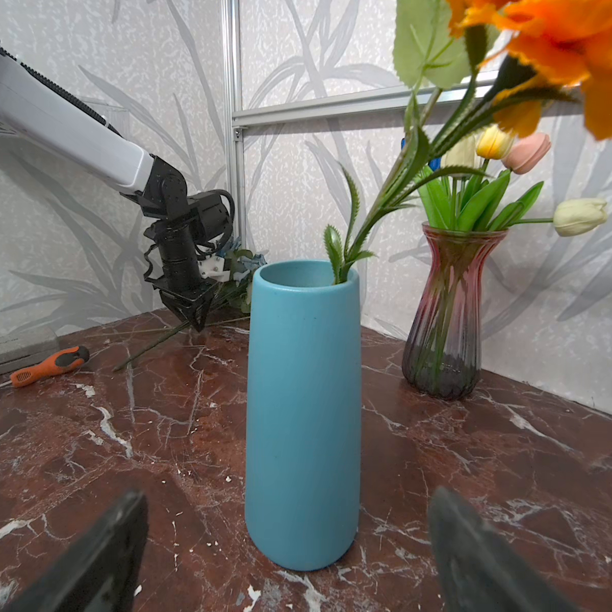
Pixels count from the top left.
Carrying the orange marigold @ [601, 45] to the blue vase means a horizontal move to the left in the frame.
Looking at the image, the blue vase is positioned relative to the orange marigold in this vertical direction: down.
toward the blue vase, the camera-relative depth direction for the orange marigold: farther
